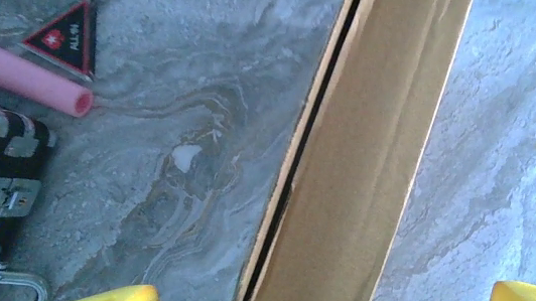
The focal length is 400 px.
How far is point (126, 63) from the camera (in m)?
0.29
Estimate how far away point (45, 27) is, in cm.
29.5
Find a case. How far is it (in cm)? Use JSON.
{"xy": [9, 182], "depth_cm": 25.2}
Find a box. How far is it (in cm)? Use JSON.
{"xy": [363, 177], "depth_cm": 12.7}
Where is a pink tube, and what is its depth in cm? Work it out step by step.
Location: (40, 89)
Opposite edges: (30, 98), (43, 69)
Apparent span = sqrt((43 - 30)^2 + (98 - 69)^2) = 32 px
Actual span: about 2.3 cm
Distance = focal length * actual span / apparent span = 400 * 2.3 / 32 = 28.7 cm
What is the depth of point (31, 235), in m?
0.28
